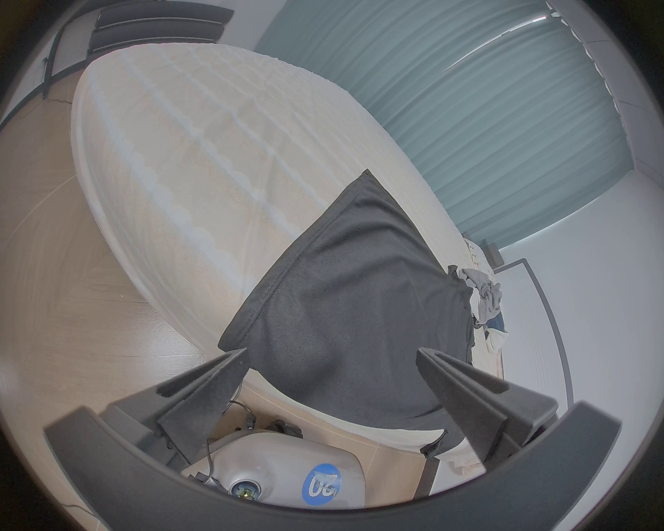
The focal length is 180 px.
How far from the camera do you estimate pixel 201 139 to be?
147 mm

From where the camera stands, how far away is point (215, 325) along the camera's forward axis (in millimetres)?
143

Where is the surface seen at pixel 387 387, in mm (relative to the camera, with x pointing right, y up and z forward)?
(70, -147, 186)

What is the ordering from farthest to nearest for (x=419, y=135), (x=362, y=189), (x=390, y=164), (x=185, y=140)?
1. (x=419, y=135)
2. (x=390, y=164)
3. (x=362, y=189)
4. (x=185, y=140)

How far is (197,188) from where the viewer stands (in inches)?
5.22

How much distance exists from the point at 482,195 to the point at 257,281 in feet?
6.351

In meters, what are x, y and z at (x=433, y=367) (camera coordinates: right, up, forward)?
(0.048, -0.047, 0.070)

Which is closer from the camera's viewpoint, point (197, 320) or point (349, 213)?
point (197, 320)

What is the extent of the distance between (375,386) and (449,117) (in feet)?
5.896

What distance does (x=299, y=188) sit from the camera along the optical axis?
0.220 m

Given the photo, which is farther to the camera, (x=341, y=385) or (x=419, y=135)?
(x=419, y=135)

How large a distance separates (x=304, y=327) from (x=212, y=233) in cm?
11.3

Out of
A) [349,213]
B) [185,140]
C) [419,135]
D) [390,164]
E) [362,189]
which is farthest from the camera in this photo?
[419,135]

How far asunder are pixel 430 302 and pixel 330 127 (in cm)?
47.4

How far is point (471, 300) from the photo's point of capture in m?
0.564

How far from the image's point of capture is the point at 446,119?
40.38 inches

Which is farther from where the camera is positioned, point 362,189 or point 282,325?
point 362,189

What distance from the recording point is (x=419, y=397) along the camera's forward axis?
213 millimetres

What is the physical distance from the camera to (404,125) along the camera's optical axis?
119.2cm

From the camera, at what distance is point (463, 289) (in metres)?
0.528

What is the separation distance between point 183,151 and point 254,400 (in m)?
0.574

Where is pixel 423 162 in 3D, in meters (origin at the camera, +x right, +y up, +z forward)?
(0.809, 0.896, 1.325)

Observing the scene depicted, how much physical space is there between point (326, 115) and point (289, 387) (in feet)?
1.979
